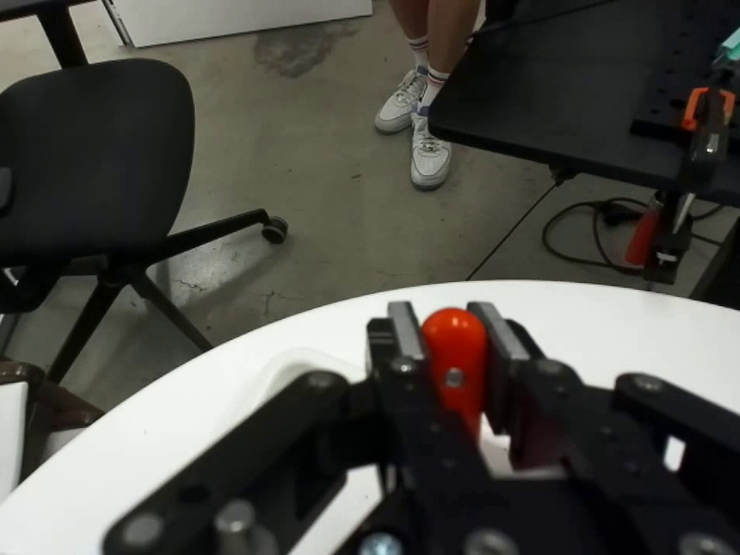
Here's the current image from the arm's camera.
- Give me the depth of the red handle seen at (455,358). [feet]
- ~0.5 ft.
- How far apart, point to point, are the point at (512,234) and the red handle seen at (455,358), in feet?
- ~4.3 ft.
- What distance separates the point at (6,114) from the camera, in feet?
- ~3.6 ft.
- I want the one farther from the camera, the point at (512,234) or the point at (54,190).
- The point at (512,234).
